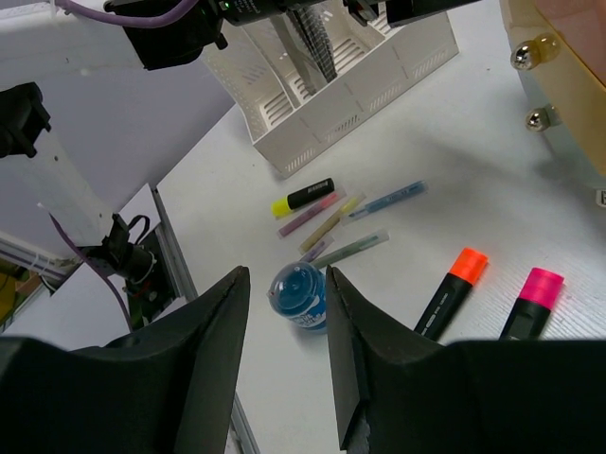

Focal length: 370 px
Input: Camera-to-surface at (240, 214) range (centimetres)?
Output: 64.8cm.
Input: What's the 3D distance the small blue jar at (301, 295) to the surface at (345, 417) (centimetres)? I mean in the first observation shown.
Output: 30.6cm.
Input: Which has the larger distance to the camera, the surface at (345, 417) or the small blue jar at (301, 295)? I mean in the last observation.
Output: The small blue jar at (301, 295).
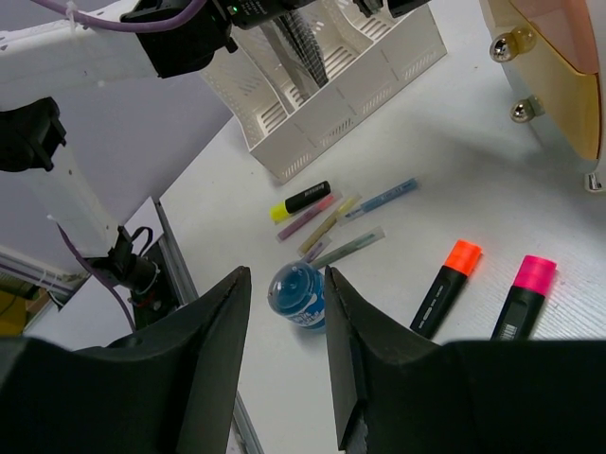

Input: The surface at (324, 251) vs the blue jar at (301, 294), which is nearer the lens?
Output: The blue jar at (301, 294).
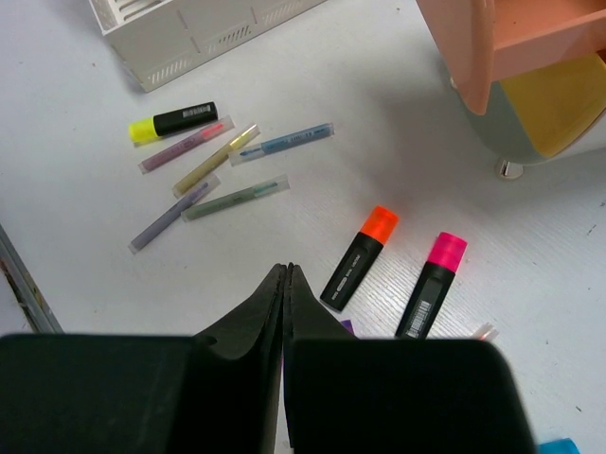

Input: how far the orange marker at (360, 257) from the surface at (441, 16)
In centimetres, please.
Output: 20.1cm.
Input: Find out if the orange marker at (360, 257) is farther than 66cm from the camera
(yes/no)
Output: No.
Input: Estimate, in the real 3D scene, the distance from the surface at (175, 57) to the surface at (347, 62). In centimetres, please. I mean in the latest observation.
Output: 20.8cm.
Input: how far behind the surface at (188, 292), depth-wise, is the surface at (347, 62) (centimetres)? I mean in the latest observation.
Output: 7.0cm.
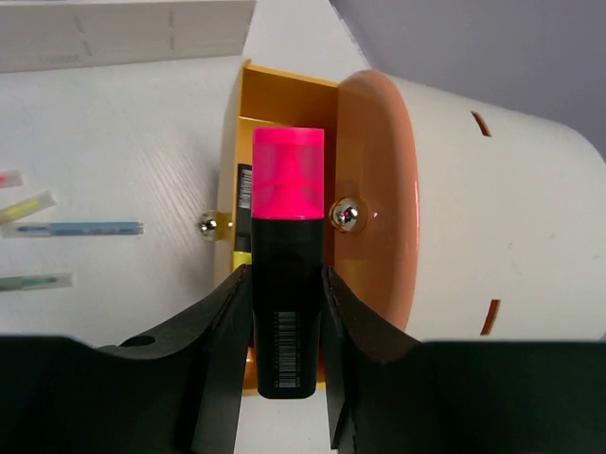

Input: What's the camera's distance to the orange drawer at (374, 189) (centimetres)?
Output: 20.8cm.
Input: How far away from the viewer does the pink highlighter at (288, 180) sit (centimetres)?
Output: 13.1cm.
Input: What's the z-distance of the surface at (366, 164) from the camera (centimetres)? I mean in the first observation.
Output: 53.4cm.
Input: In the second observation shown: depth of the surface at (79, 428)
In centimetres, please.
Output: 4.1cm.
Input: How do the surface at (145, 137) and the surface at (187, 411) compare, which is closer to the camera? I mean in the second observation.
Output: The surface at (187, 411).
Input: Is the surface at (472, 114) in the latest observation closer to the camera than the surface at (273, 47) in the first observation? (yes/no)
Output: Yes.
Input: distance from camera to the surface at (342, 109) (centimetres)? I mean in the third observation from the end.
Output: 57.0cm.
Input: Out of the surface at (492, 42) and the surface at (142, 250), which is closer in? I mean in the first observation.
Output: The surface at (492, 42).
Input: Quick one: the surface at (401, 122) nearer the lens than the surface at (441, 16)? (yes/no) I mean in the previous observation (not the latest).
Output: No.
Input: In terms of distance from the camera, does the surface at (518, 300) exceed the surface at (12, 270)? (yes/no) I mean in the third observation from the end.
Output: No.
